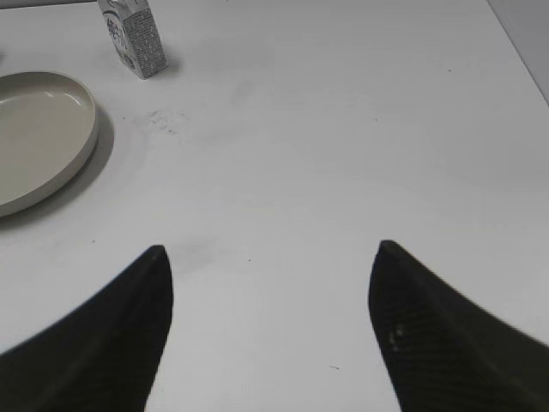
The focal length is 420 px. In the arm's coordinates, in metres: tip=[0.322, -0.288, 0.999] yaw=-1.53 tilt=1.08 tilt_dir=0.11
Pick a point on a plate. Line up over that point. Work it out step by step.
Plate: pixel (39, 137)
Spot straight below the gripper: below the image
Gap right in the image ≈ -0.276 m
Gap up in the image ≈ 0.281 m
Image right, in the arm's axes = (cos(yaw), sin(yaw)) = (cos(-1.53), sin(-1.53)) = (0.041, -0.999)
Image up, in the arm's axes = (-sin(yaw), cos(yaw)) = (0.999, 0.041)
Move = gap right × image right + gap up × image up = -0.276 × (0.041, -0.999) + 0.281 × (0.999, 0.041) = (0.269, 0.287) m
New position = tip + move = (0.322, -0.288) + (0.269, 0.287) = (0.591, -0.001) m
Length of the move = √(0.269² + 0.287²) = 0.393 m
Lined up before moving (within 0.02 m)? 0.393 ≥ 0.02, so no
